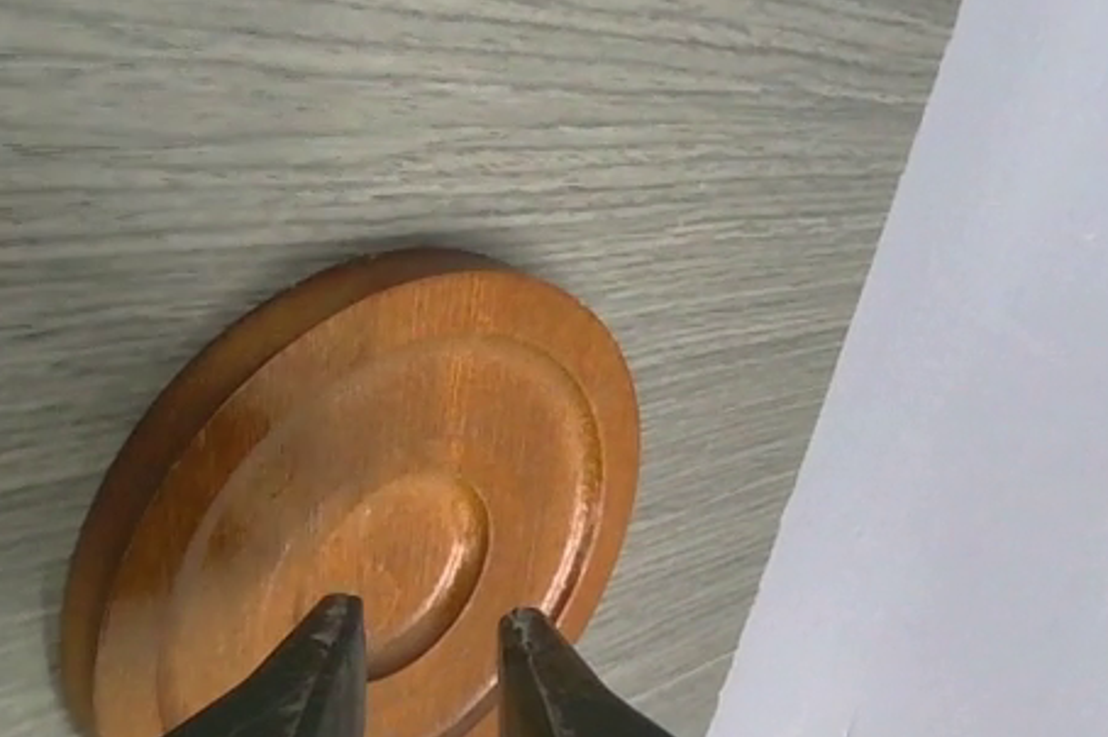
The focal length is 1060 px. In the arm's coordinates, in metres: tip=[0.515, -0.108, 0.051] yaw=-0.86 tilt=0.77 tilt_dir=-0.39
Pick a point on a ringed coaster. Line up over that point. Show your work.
Ringed coaster: pixel (386, 452)
Spot straight below the gripper: (329, 551)
Gap right in the image ≈ 0.010 m
Gap up in the image ≈ 0.014 m
Image right, in the arm's axes = (cos(yaw), sin(yaw)) = (cos(-0.86), sin(-0.86)) = (0.652, -0.758)
Image up, in the arm's axes = (-sin(yaw), cos(yaw)) = (0.758, 0.652)
Move = gap right × image right + gap up × image up = 0.010 × (0.652, -0.758) + 0.014 × (0.758, 0.652) = (0.017, 0.002) m
New position = tip + move = (0.515, -0.108) + (0.017, 0.002) = (0.532, -0.106) m
Distance to move = √(0.017² + 0.002²) = 0.017 m
Lined up already (within 0.02 m)? 0.017 < 0.02, so yes
